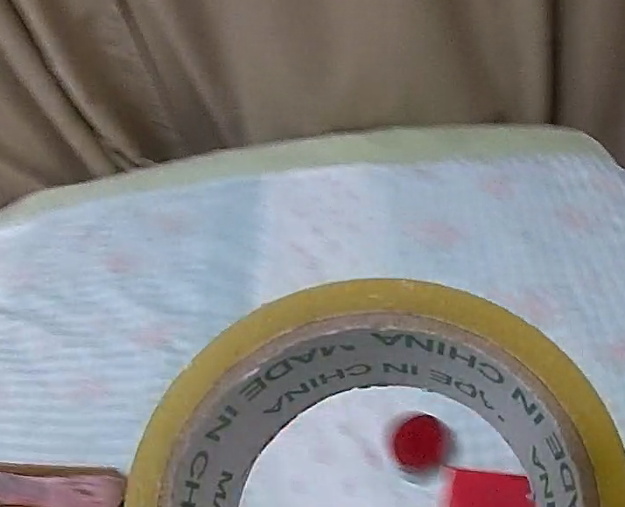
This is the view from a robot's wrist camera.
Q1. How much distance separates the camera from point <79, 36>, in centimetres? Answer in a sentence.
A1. The z-distance from the camera to point <79, 36> is 76.2 centimetres.

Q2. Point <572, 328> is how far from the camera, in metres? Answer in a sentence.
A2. The estimated depth of point <572, 328> from the camera is 0.526 metres.

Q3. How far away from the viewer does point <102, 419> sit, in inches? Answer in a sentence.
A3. The range from the camera to point <102, 419> is 21.6 inches.

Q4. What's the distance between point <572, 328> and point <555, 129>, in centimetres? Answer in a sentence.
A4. The estimated distance from point <555, 129> to point <572, 328> is 39.8 centimetres.

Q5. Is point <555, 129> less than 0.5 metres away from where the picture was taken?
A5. No

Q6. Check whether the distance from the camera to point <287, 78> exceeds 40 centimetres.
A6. Yes

